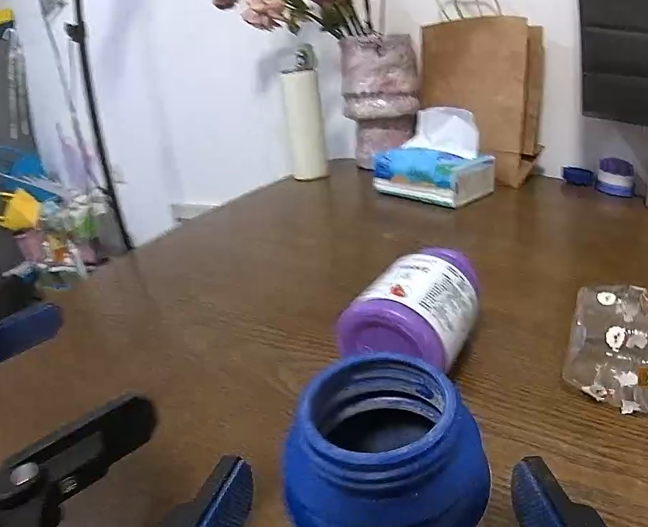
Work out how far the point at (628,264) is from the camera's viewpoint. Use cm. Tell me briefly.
From the viewpoint of this photo, the point at (628,264) is 35.0 centimeters away.

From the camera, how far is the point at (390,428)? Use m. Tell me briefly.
The point at (390,428) is at a depth of 0.120 meters.

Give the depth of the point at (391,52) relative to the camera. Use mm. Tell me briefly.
The z-distance from the camera to the point at (391,52) is 650 millimeters.

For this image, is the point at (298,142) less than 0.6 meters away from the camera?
Nope

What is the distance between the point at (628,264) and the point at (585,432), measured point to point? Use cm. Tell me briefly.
Measured point to point, the point at (628,264) and the point at (585,432) are 24.3 centimeters apart.

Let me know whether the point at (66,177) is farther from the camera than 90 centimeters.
Yep

